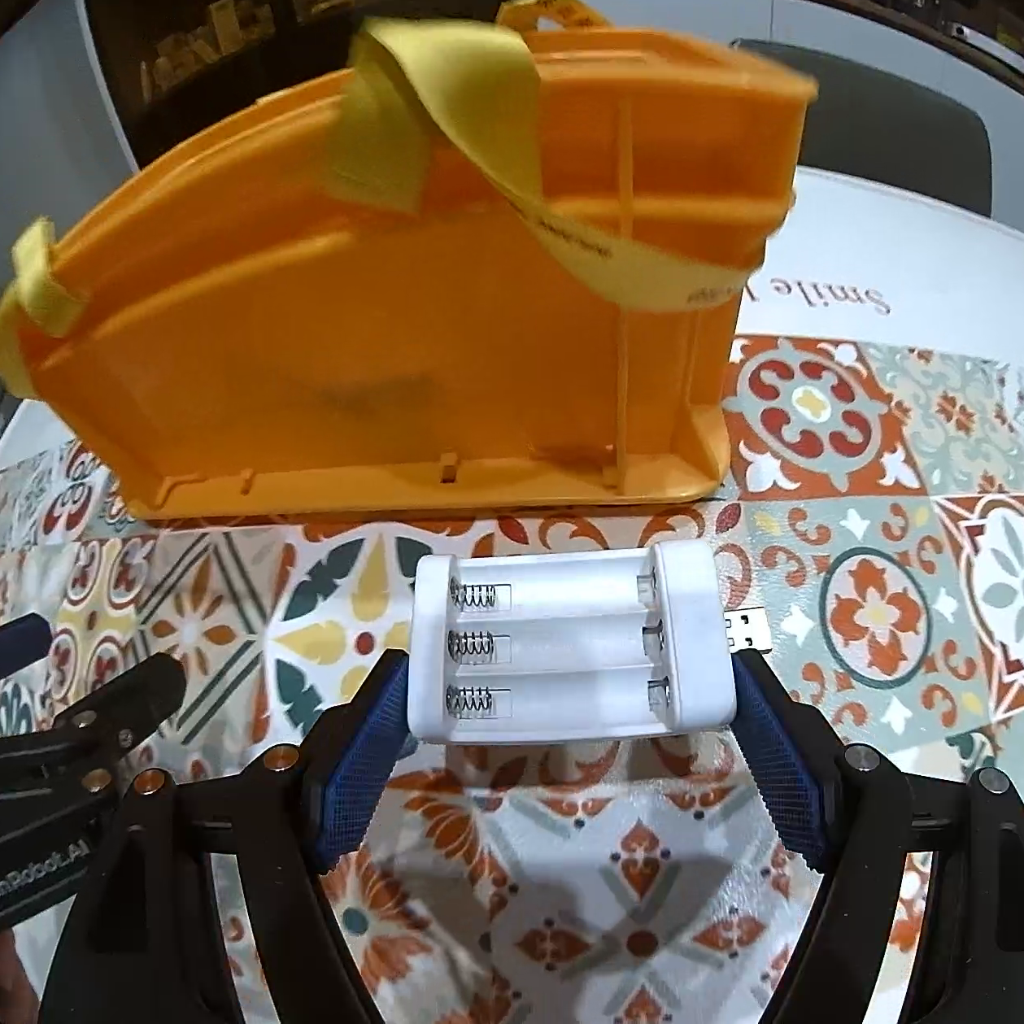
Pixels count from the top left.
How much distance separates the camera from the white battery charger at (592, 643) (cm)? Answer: 11.5 centimeters
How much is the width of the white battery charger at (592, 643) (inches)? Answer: 1.8 inches
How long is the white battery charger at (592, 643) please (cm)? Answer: 7.3 centimeters
